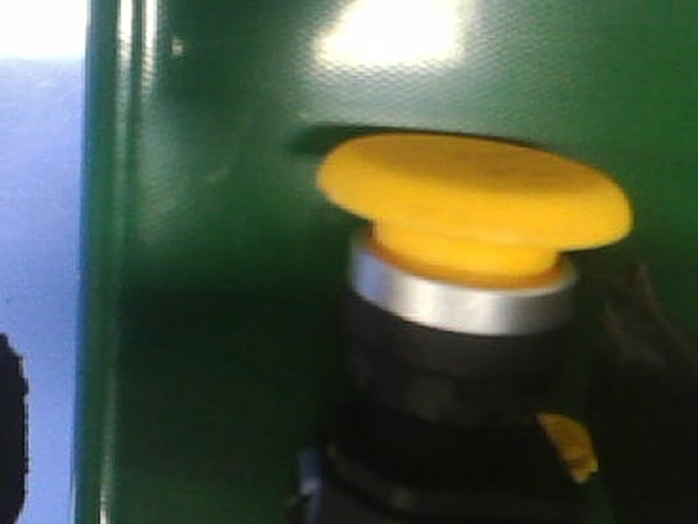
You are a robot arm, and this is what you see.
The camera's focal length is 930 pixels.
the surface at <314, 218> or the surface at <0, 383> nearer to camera the surface at <0, 383>
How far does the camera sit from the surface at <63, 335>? 206mm
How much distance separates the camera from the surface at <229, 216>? 136mm
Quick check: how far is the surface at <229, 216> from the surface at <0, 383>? 42mm
